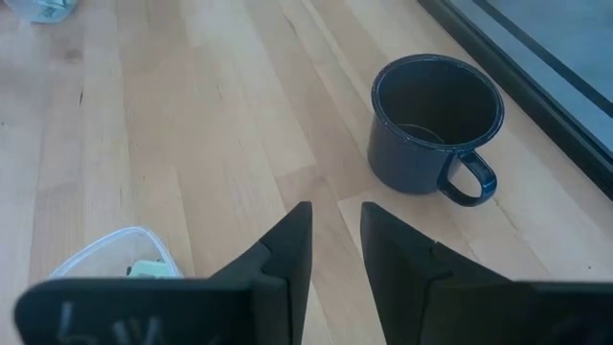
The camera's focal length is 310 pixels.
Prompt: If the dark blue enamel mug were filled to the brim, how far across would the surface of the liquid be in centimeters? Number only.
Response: 8.9

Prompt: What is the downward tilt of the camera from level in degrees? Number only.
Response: 60

